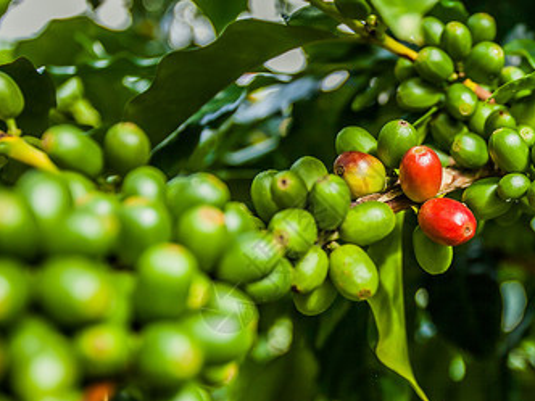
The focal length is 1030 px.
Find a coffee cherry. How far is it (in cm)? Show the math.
Pixel: (168, 355)
Opposite edges: (166, 387), (171, 322)
Span in the image = √((171 - 166)² + (387 - 322)²) = 65 px
True span ≈ 1.3 cm
Distance from the camera = focal length · true span / span in the image = 1030 · 1.3 / 65 = 20.6 cm
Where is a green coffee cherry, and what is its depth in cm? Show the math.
Pixel: (248, 258)
Opposite edges: (218, 276), (277, 243)
Span in the image = √((277 - 218)² + (276 - 243)²) = 68 px
True span ≈ 1.5 cm
Distance from the camera = focal length · true span / span in the image = 1030 · 1.5 / 68 = 22.7 cm
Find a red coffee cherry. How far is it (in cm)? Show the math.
Pixel: (447, 221)
Opposite edges: (419, 211), (474, 232)
Span in the image = √((474 - 419)² + (232 - 211)²) = 59 px
True span ≈ 1.6 cm
Distance from the camera = focal length · true span / span in the image = 1030 · 1.6 / 59 = 27.9 cm
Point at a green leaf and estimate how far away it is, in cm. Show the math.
Pixel: (210, 71)
Opposite edges: (128, 118), (318, 29)
Span in the image = √((318 - 128)² + (118 - 29)²) = 210 px
True span ≈ 6.9 cm
Distance from the camera = focal length · true span / span in the image = 1030 · 6.9 / 210 = 33.8 cm
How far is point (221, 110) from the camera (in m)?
0.363
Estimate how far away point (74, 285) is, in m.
0.198
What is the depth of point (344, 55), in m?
0.395
